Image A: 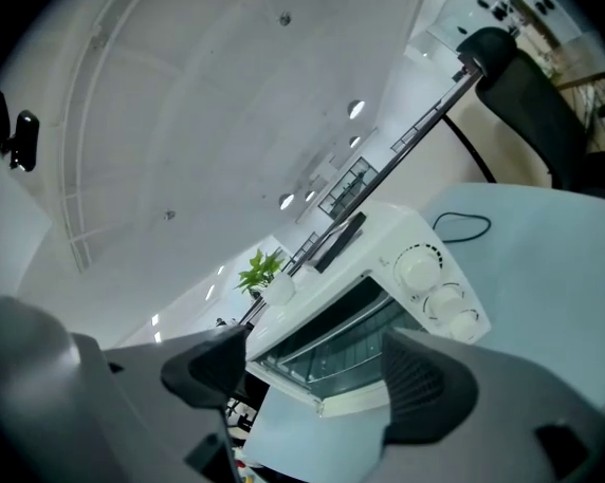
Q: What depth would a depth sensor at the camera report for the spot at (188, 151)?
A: 221.3 centimetres
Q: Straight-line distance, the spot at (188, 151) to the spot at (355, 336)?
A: 327.6 centimetres
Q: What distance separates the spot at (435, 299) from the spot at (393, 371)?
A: 12.5 centimetres
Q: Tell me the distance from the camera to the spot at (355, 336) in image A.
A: 39.3 centimetres
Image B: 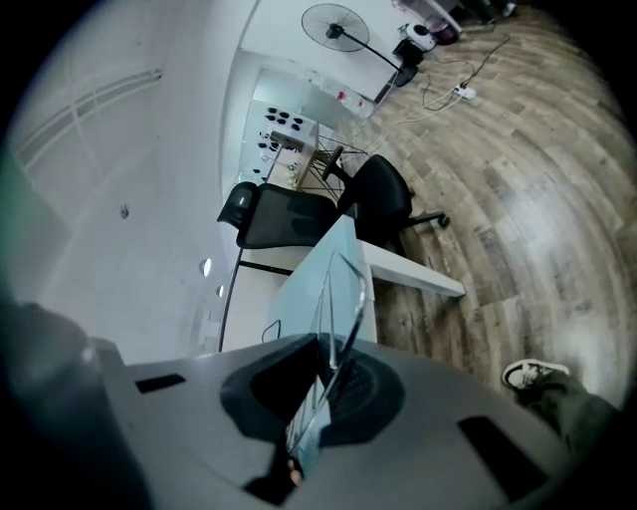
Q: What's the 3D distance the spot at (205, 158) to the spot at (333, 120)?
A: 314.9 centimetres
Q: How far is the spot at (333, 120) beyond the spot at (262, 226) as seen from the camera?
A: 224.8 centimetres
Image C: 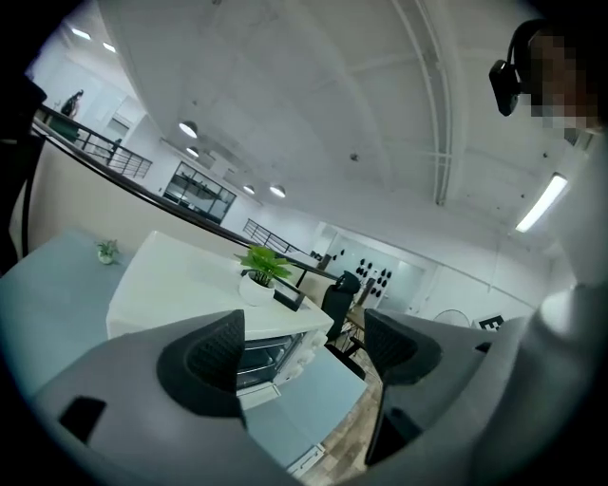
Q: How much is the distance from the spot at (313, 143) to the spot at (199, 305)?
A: 382.1 centimetres
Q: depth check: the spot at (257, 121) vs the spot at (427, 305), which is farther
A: The spot at (257, 121)
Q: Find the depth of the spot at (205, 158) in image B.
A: 214.8 centimetres
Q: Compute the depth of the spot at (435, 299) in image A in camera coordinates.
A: 13.6 centimetres
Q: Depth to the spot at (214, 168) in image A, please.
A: 289.2 centimetres
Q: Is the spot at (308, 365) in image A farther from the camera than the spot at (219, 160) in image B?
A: No
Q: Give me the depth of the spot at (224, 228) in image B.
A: 404.8 centimetres
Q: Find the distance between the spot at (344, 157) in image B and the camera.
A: 219.3 centimetres
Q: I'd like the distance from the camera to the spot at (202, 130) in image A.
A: 213.2 centimetres
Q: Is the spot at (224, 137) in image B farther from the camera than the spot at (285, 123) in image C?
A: No
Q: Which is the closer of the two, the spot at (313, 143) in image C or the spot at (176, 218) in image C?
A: The spot at (176, 218) in image C
